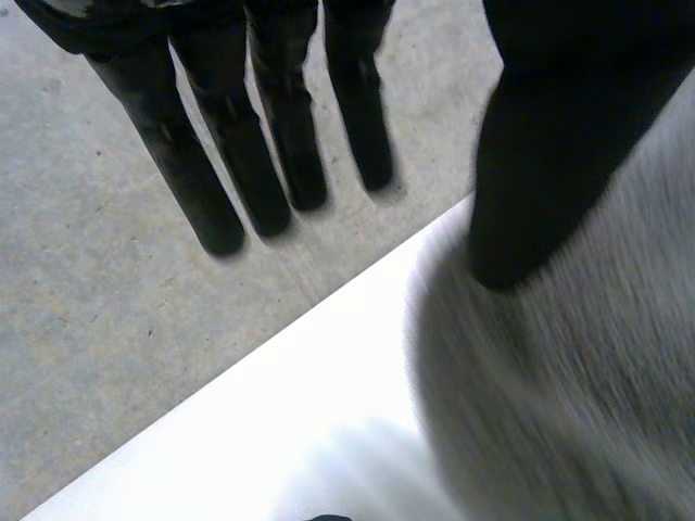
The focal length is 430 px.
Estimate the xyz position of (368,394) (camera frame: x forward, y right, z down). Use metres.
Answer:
(0.338, 0.016, 0.103)

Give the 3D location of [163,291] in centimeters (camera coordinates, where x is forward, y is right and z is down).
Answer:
(54.6, -23.8, 3.5)

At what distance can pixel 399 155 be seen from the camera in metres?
0.685

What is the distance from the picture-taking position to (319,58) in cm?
62.1

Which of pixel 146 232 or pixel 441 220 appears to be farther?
pixel 441 220

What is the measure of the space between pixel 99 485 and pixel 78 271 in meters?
0.243

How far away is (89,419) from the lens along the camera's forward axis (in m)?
0.516

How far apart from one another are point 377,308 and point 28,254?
405 mm

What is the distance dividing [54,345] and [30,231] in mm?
136

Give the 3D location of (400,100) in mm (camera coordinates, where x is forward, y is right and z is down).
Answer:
(682, 83, -263)

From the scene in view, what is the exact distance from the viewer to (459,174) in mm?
736

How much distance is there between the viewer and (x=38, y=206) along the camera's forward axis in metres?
0.487

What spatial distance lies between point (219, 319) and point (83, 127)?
0.287 meters

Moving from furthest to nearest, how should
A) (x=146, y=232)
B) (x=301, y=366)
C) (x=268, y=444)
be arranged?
(x=146, y=232), (x=301, y=366), (x=268, y=444)

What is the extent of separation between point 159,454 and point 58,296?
0.725ft

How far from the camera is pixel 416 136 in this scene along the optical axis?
697 millimetres

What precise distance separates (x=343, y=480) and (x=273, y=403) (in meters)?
0.162

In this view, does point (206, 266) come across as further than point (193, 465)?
Yes

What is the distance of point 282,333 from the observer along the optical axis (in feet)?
1.957

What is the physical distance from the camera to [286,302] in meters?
0.615

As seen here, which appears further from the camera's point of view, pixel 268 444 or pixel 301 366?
pixel 301 366

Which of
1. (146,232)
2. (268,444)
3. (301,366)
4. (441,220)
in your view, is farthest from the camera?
(441,220)

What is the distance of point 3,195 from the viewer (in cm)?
47.3
